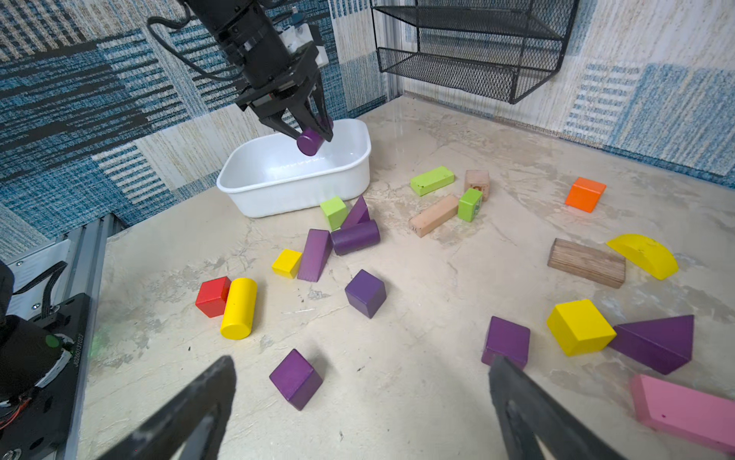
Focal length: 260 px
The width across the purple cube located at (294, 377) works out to 1.5 in.
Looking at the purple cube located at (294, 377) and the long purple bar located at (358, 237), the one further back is the long purple bar.
